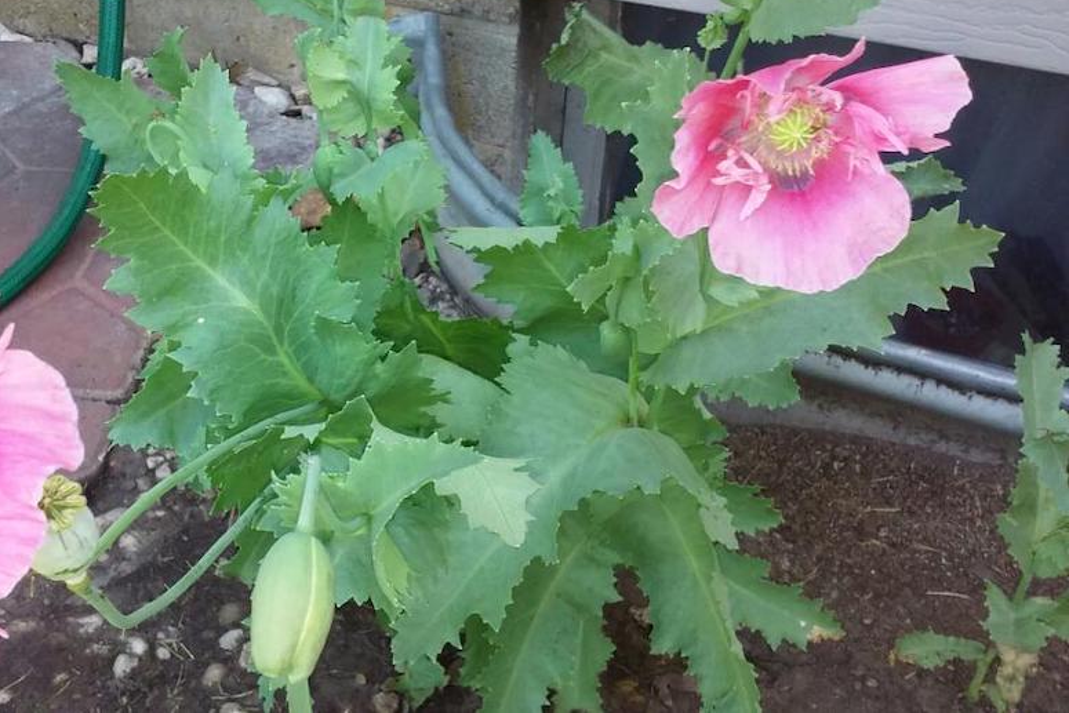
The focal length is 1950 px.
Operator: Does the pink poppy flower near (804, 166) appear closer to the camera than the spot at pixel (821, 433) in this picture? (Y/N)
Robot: Y.
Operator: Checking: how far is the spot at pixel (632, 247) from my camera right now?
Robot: About 60.8 centimeters.
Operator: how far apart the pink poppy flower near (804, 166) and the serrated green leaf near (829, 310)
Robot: About 11.7 centimeters.
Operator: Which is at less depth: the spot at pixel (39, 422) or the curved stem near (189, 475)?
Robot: The spot at pixel (39, 422).
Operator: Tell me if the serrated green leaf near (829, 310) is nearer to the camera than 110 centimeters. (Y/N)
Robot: Y.
